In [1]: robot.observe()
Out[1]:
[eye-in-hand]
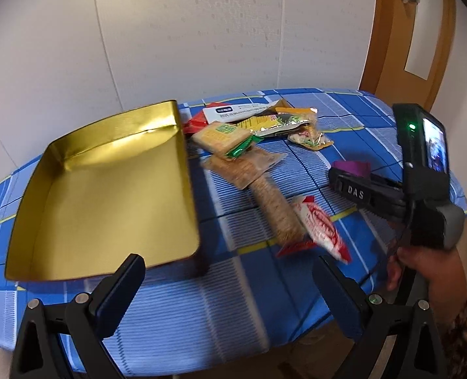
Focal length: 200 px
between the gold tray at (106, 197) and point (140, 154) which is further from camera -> point (140, 154)
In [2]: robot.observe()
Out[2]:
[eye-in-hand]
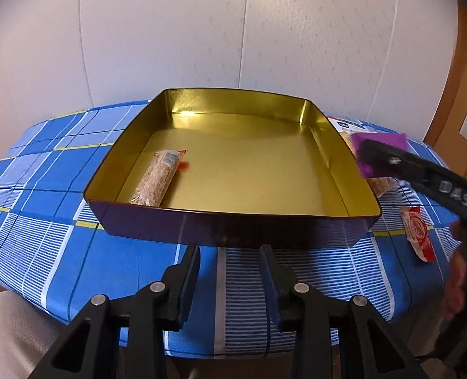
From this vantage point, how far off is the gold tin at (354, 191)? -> 20.2cm
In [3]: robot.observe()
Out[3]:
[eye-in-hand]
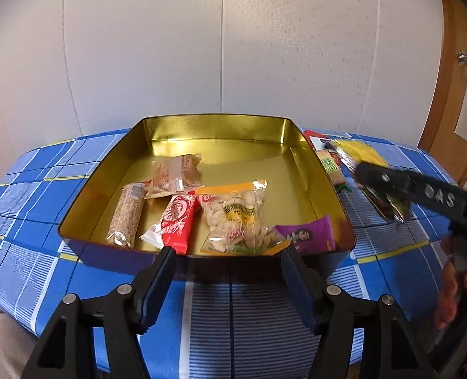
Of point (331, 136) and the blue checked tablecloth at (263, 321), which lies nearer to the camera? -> the blue checked tablecloth at (263, 321)
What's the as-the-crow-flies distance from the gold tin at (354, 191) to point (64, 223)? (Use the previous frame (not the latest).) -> 34.1cm
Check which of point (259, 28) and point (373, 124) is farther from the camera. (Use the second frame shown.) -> point (373, 124)
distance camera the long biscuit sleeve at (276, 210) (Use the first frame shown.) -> 20.3cm
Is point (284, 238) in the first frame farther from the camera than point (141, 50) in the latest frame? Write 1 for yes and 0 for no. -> 0
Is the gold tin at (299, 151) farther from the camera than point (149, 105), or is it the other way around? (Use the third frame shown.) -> point (149, 105)
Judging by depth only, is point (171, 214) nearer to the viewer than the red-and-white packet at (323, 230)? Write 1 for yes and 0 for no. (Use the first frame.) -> 0
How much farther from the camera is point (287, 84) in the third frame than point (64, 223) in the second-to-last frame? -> 23.9cm
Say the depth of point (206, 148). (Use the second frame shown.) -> 28.1cm
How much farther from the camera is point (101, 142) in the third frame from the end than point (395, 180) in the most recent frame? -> 20.3cm
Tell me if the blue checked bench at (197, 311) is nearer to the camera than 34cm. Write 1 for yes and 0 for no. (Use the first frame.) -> 1
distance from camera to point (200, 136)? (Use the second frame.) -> 30.2cm
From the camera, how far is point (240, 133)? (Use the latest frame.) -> 36.1cm
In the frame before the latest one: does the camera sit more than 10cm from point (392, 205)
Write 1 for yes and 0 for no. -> 1
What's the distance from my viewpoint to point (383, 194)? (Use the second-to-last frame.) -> 24.4cm
